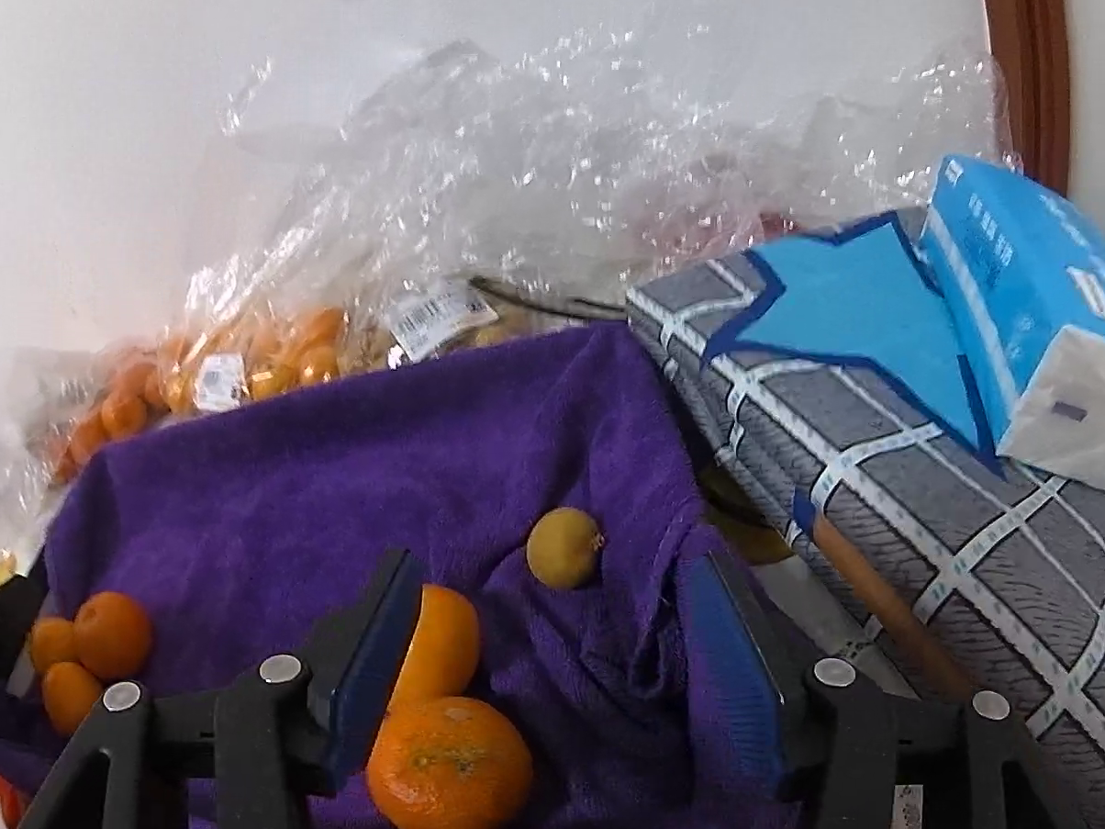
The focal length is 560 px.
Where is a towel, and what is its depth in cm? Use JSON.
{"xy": [247, 521], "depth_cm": 24.1}
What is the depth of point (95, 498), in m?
0.249
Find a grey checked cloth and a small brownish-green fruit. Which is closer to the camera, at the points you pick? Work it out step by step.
Grey checked cloth: at (1027, 551), depth ~ 10.5 cm
Small brownish-green fruit: at (563, 546), depth ~ 17.3 cm
Comparison: 10.5 < 17.3
Answer: grey checked cloth
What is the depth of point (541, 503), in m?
0.205
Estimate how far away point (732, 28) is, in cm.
30.9
